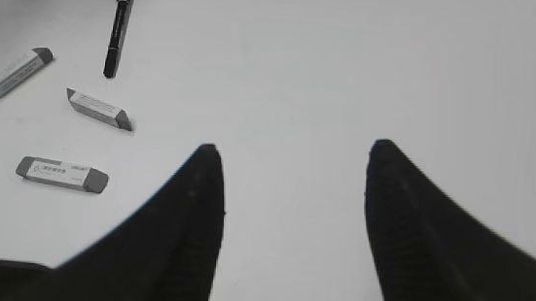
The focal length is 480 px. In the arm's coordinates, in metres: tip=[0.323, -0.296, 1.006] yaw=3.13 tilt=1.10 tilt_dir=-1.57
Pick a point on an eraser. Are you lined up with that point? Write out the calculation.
Eraser: at (85, 104)
Where the gripper would land if lowered straight down: below the picture
Error right in the picture ≈ -0.170 m
Error up in the picture ≈ 0.173 m
Picture right, in the arm's axes = (cos(yaw), sin(yaw)) = (cos(3.13), sin(3.13)) = (-1.000, 0.012)
Picture up, in the arm's axes = (-sin(yaw), cos(yaw)) = (-0.012, -1.000)
Move = error right × picture right + error up × picture up = -0.170 × (-1.000, 0.012) + 0.173 × (-0.012, -1.000) = (0.168, -0.175) m
Goal = tip + move = (0.323, -0.296) + (0.168, -0.175) = (0.491, -0.471) m
Distance to move = √(0.168² + (-0.175)²) = 0.243 m
Lined up (within 0.02 m)? 0.243 ≥ 0.02, so no
